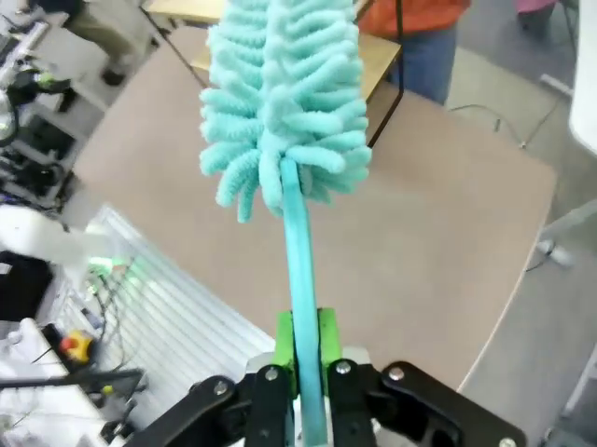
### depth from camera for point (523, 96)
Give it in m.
1.42

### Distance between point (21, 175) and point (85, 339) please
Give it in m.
2.04

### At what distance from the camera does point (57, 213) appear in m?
2.08

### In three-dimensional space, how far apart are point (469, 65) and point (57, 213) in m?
2.91

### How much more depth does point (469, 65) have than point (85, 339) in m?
0.69

